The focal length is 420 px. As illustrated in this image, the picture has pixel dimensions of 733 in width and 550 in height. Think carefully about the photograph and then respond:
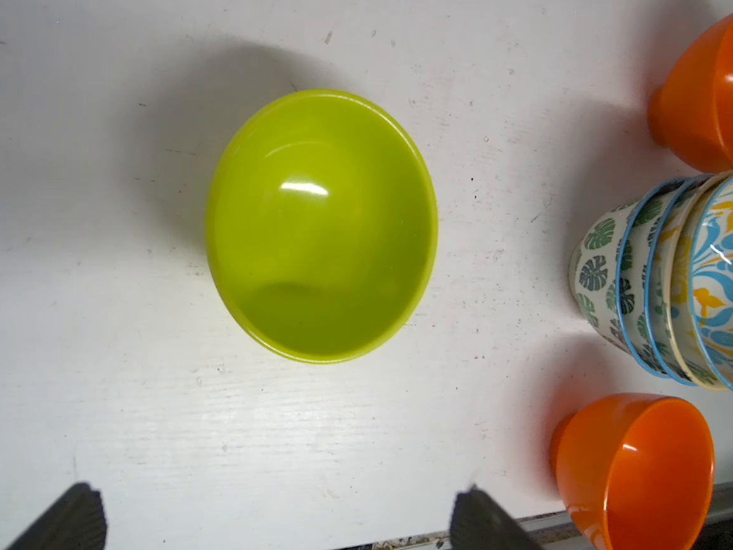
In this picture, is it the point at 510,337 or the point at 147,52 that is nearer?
the point at 147,52

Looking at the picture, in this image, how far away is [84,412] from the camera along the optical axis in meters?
0.19

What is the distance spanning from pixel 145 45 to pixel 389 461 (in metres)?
0.26

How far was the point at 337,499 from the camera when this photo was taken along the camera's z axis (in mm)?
263

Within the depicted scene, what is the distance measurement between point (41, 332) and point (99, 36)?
5.33 inches

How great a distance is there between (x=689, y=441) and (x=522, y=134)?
8.90 inches

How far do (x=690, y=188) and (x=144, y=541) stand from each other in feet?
1.17

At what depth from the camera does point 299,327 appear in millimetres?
203

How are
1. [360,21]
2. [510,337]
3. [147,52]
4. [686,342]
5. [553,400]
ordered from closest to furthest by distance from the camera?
[147,52] < [360,21] < [686,342] < [510,337] < [553,400]

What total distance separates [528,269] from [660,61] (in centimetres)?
20.0

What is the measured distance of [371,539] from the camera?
0.28 meters

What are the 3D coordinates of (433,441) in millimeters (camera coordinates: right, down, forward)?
(41, 103, 297)

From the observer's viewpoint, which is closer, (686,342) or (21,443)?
(21,443)

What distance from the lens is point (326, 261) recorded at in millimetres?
232

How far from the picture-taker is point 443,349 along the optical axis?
296 millimetres

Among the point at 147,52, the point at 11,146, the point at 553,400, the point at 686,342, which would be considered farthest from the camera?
the point at 553,400

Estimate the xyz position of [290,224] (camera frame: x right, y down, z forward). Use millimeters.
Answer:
(-42, -25, 224)

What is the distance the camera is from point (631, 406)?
0.32 meters

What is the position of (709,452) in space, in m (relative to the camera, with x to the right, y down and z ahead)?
(0.224, 0.111, 0.338)

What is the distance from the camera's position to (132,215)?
19.2 centimetres

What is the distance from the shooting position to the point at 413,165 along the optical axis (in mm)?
206

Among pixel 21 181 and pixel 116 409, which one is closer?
pixel 21 181

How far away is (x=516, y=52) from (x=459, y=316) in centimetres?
17.2
